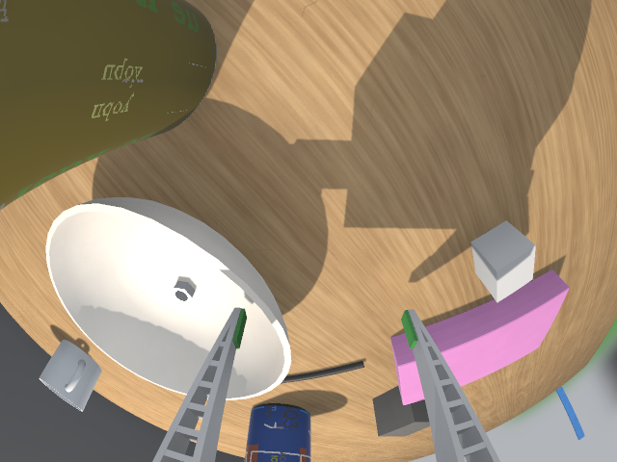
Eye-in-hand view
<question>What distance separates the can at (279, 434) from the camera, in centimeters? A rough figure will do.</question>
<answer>around 20 centimeters</answer>
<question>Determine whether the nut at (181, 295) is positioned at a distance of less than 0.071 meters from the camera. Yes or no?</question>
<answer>no</answer>
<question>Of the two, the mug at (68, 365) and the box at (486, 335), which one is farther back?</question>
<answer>the mug</answer>
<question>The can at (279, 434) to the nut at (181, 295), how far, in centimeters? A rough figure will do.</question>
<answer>around 19 centimeters</answer>
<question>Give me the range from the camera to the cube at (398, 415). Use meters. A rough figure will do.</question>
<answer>around 0.19 meters</answer>
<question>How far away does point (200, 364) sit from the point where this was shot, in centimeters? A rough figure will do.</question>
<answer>around 15 centimeters</answer>
